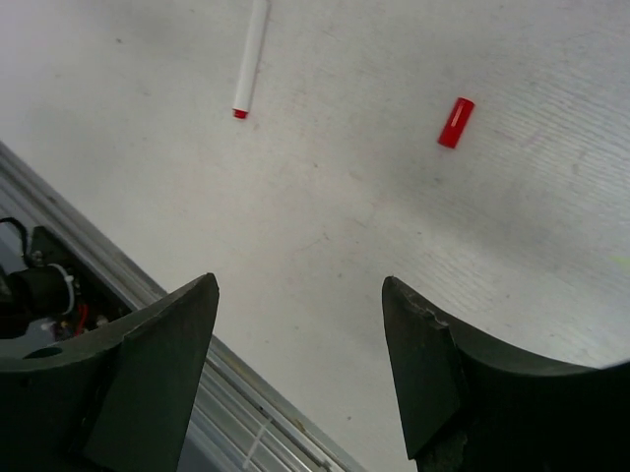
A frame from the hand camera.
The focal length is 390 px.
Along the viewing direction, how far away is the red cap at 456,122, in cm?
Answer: 24.5 cm
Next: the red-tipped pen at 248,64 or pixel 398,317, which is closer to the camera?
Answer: pixel 398,317
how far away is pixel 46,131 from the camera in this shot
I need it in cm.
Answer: 48.2 cm
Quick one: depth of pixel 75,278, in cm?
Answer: 47.4 cm
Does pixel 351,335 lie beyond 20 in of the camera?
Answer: no
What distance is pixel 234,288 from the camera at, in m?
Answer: 0.366 m
